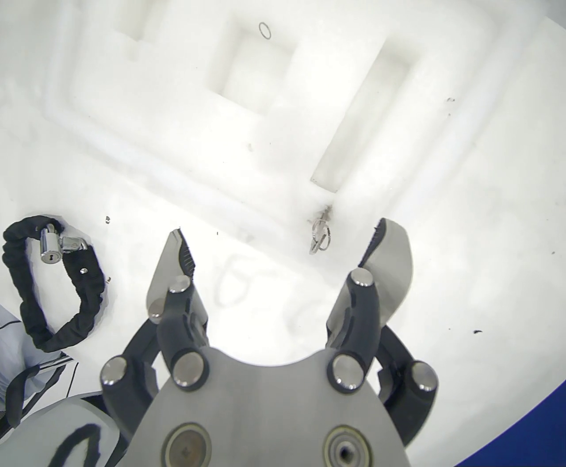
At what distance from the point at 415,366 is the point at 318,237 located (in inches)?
3.92

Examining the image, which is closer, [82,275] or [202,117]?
[202,117]

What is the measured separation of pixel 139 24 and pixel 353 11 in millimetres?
157

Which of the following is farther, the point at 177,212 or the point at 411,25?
the point at 177,212

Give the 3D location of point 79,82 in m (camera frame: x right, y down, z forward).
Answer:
(-0.165, -0.119, 0.161)

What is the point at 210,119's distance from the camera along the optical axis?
6.12 inches

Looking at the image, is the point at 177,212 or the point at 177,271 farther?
the point at 177,212

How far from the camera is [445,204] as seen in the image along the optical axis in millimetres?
168

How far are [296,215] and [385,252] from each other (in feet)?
0.278

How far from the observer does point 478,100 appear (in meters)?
0.127

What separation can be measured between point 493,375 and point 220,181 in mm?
342

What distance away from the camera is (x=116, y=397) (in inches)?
2.45

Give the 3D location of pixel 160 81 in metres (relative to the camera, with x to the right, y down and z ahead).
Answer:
(-0.089, -0.110, 0.154)

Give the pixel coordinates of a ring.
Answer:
(319, 234)

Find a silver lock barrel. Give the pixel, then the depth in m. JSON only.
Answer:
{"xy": [49, 247], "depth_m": 0.214}

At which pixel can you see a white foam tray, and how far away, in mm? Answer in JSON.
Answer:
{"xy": [177, 145], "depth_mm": 162}

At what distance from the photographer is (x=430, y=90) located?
0.128m

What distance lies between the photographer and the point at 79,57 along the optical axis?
0.512 feet

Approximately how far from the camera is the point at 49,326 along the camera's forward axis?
0.316 m

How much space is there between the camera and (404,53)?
125 mm
